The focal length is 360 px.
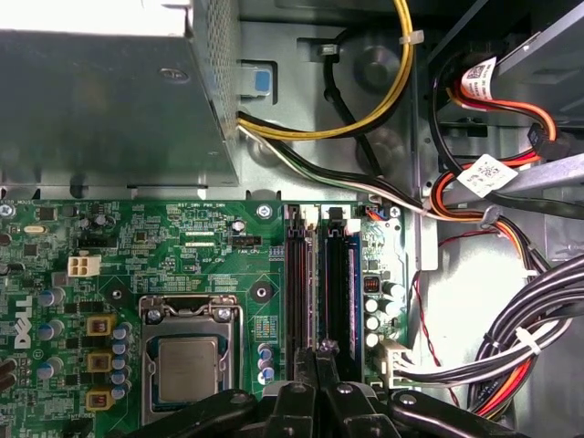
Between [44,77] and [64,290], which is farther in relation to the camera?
[64,290]

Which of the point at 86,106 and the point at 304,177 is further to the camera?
the point at 304,177

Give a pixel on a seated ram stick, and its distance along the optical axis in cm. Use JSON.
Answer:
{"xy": [351, 284], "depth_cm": 17.9}

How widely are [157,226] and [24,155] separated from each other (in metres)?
0.07

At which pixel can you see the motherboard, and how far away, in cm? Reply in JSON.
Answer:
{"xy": [165, 247], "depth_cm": 19.1}

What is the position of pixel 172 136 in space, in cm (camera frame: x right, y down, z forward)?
(-3.5, -2.6, 10.9)

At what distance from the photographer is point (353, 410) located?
93 mm

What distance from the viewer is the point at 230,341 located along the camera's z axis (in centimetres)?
18.7

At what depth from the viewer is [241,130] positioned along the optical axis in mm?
189

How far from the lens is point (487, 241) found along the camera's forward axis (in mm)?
223

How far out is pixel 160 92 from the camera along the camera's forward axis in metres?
0.08

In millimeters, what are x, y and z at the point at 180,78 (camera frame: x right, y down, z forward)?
(-21, -28, 70)

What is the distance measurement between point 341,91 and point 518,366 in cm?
16.7

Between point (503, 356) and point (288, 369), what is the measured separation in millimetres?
100

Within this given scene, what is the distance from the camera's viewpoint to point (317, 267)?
19.2 cm

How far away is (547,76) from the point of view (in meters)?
0.15

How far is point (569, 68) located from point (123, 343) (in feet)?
0.77

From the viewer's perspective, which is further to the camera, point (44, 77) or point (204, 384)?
point (204, 384)

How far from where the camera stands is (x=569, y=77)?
0.498ft
